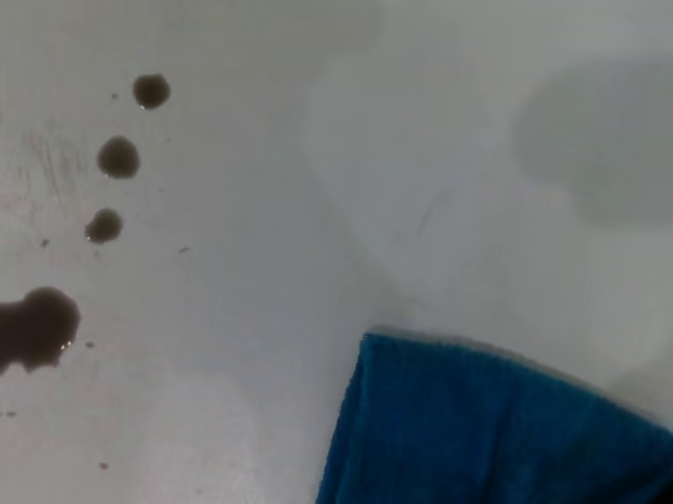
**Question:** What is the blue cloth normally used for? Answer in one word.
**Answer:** Cleaning

**Question:** Is the blotch at pixel [37, 327] more than 100 mm from where the picture was taken? (yes/no)
**Answer:** Yes

**Question:** Between the droplets at pixel [119, 158] and the blotch at pixel [37, 327], how far is it? Roughly is fine.
**Answer:** 62 mm

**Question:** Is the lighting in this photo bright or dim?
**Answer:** Fairly dim

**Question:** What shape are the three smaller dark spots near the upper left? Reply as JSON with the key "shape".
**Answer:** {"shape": "round"}

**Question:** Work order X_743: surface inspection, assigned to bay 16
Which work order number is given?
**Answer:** X_743

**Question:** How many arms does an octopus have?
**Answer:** An octopus has eight arms.

